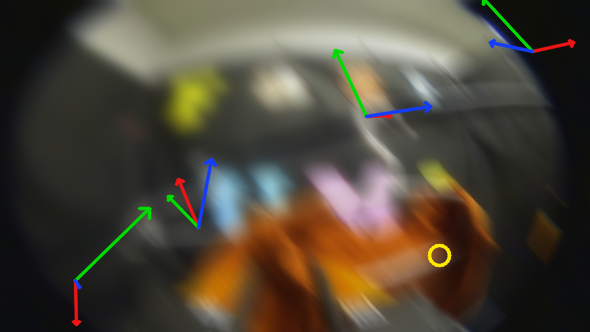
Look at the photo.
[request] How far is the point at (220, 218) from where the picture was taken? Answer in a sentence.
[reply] It's about 63.8 centimeters away.
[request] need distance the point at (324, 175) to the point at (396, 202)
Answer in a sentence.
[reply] The distance is about 31.3 centimeters.
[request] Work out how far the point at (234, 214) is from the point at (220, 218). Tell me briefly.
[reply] About 6.3 centimeters apart.
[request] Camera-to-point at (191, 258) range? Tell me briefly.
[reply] Depth: 62.4 centimeters.
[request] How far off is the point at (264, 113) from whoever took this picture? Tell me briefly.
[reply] About 75.3 centimeters.
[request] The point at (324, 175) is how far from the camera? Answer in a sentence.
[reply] I'd estimate 64.6 centimeters.
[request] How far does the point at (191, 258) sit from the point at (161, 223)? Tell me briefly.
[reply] approx 23.6 centimeters
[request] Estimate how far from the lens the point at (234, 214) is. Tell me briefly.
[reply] Roughly 63.9 centimeters from the viewpoint.
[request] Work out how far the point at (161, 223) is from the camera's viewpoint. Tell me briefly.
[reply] Depth: 65.6 centimeters.
